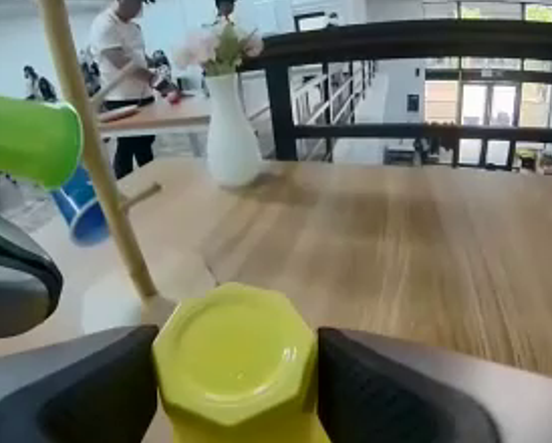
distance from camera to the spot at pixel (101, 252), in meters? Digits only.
0.409
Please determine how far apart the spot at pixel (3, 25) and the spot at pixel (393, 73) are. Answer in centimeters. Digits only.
811.5
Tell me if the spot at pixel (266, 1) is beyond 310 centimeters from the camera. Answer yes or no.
yes
